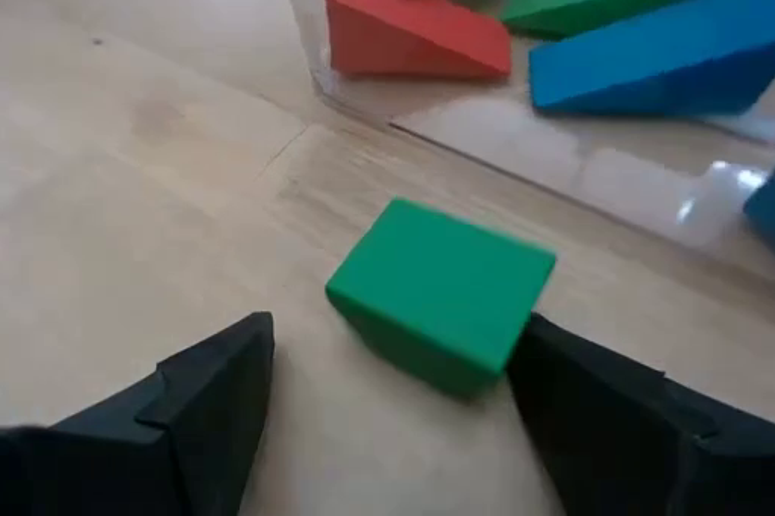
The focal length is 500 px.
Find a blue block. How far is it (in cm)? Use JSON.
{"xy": [687, 59], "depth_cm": 12.3}
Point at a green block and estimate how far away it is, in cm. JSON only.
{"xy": [437, 281], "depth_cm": 9.1}
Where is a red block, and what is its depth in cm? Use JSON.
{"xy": [404, 32], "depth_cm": 14.6}
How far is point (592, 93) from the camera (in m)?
0.133
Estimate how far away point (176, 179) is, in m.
0.136
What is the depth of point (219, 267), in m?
0.118
